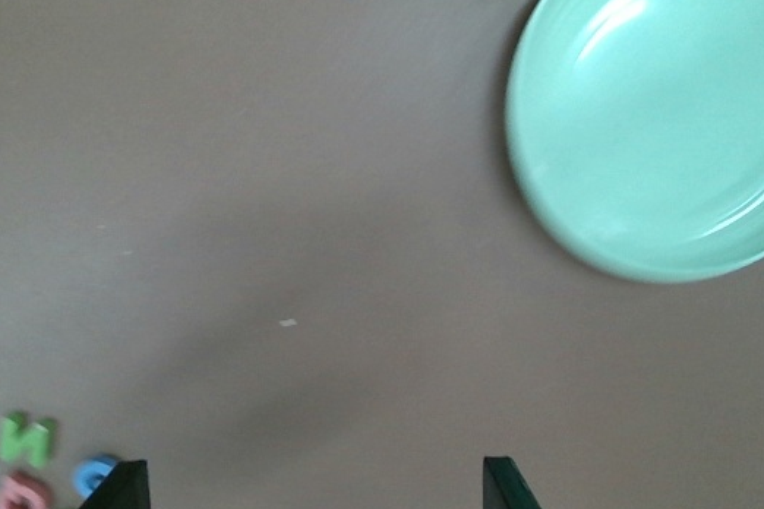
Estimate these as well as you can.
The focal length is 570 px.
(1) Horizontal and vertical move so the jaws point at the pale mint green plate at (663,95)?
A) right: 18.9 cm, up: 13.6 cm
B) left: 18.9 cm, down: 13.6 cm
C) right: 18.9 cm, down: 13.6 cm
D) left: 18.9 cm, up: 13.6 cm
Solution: A
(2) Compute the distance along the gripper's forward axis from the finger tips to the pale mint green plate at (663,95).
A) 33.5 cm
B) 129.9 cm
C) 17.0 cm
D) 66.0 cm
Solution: C
